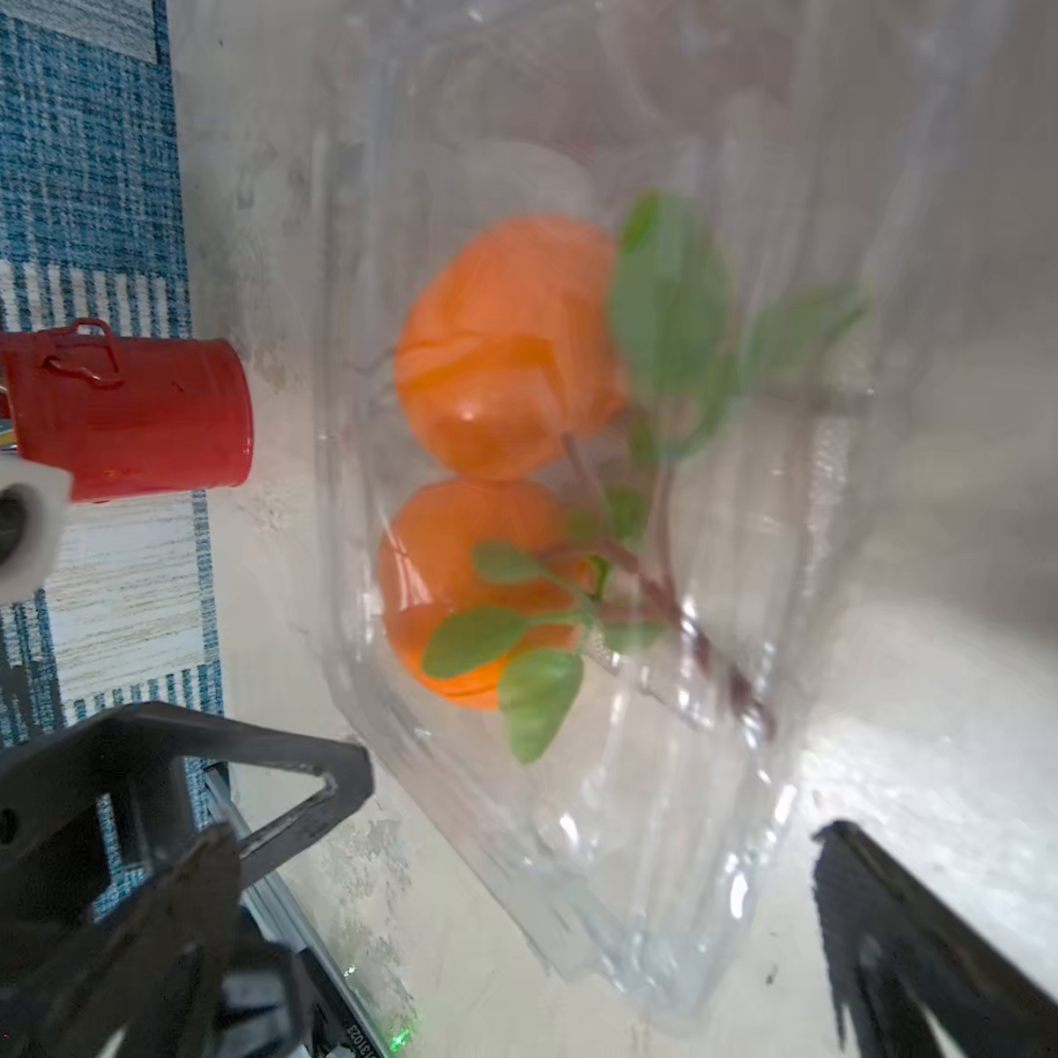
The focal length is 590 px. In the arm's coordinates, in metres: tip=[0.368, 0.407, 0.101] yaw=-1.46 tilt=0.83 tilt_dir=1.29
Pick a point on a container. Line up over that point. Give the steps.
Container: at (629, 196)
Going straight down, the gripper lands at: (771, 686)
Error right in the picture ≈ -0.048 m
Error up in the picture ≈ 0.122 m
Picture right, in the arm's axes = (cos(yaw), sin(yaw)) = (cos(-1.46), sin(-1.46)) = (0.111, -0.994)
Picture up, in the arm's axes = (-sin(yaw), cos(yaw)) = (0.994, 0.111)
Move = error right × picture right + error up × picture up = -0.048 × (0.111, -0.994) + 0.122 × (0.994, 0.111) = (0.116, 0.061) m
Goal = tip + move = (0.368, 0.407) + (0.116, 0.061) = (0.484, 0.468) m
Length of the move = √(0.116² + 0.061²) = 0.131 m
Already lined up (within 0.02 m)? 0.131 ≥ 0.02, so no
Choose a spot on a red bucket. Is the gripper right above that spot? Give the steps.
Red bucket: at (130, 413)
Going straight down, the gripper lands at: (771, 686)
Error right in the picture ≈ -0.337 m
Error up in the picture ≈ 0.064 m
Picture right, in the arm's axes = (cos(yaw), sin(yaw)) = (cos(-1.46), sin(-1.46)) = (0.111, -0.994)
Picture up, in the arm's axes = (-sin(yaw), cos(yaw)) = (0.994, 0.111)
Move = error right × picture right + error up × picture up = -0.337 × (0.111, -0.994) + 0.064 × (0.994, 0.111) = (0.026, 0.342) m
Goal = tip + move = (0.368, 0.407) + (0.026, 0.342) = (0.394, 0.749) m
Length of the move = √(0.026² + 0.342²) = 0.343 m
Lined up (within 0.02 m)? 0.343 ≥ 0.02, so no
